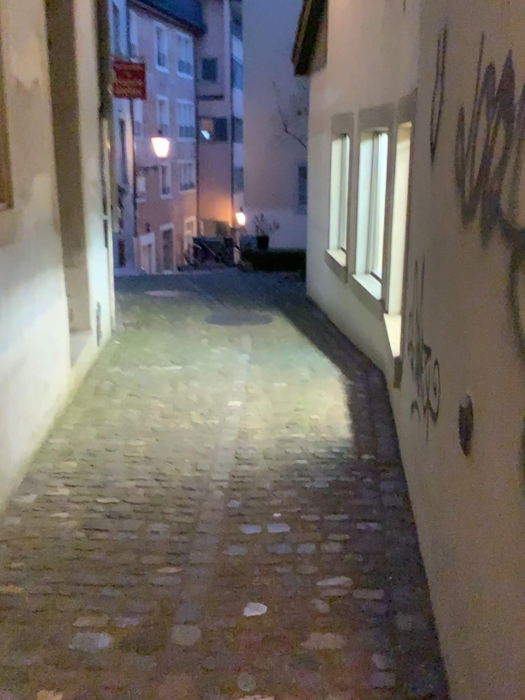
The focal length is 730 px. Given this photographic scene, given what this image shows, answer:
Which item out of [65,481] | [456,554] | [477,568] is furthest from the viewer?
[65,481]

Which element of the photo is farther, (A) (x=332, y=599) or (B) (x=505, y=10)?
(A) (x=332, y=599)

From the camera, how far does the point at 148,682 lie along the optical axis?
6.14 feet

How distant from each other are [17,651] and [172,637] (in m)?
0.41

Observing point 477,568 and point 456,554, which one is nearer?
point 477,568

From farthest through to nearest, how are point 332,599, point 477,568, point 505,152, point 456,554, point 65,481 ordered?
point 65,481, point 332,599, point 456,554, point 477,568, point 505,152

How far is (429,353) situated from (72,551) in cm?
138

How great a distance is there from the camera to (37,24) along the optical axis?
3697 millimetres

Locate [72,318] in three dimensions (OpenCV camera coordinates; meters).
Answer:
(-1.18, -0.19, 4.56)

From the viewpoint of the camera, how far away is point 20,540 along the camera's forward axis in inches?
103

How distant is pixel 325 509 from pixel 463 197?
4.87 feet

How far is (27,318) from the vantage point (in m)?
3.36

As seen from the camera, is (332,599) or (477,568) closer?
(477,568)

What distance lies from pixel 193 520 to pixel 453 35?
1890 millimetres

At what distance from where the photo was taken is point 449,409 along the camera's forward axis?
1.96m

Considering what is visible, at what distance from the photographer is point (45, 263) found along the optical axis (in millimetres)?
3796

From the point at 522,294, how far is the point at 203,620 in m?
1.42

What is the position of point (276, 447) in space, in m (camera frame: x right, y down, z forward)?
(0.07, 0.47, 3.58)

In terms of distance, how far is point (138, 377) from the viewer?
4.78m

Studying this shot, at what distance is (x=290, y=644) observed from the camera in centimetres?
202

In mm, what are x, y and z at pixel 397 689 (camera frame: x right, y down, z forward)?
(331, 828, 1837)

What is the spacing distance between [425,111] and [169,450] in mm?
1925

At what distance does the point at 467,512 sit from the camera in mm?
1634
